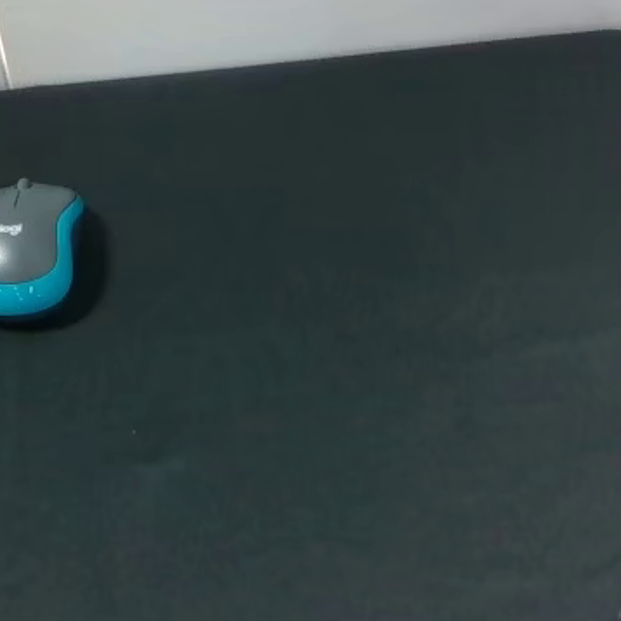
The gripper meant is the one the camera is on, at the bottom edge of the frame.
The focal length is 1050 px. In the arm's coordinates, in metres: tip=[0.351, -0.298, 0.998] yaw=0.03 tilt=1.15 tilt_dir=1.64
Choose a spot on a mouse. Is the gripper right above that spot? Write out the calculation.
Mouse: pixel (21, 228)
Spot straight below the gripper: below the picture
Offset right in the picture: about -0.084 m
Offset up in the picture: about 0.328 m
Picture right, in the arm's axes = (cos(yaw), sin(yaw)) = (cos(0.03), sin(0.03)) = (1.000, 0.030)
Picture up, in the arm's axes = (-sin(yaw), cos(yaw)) = (-0.030, 1.000)
Move = offset right * picture right + offset up * picture up = -0.084 * (1.000, 0.030) + 0.328 * (-0.030, 1.000) = (-0.094, 0.325) m
Goal = tip + move = (0.351, -0.298) + (-0.094, 0.325) = (0.257, 0.027) m
Distance to move = sqrt((-0.094)^2 + 0.325^2) = 0.338 m
Lined up (within 0.02 m)? 0.338 >= 0.02, so no
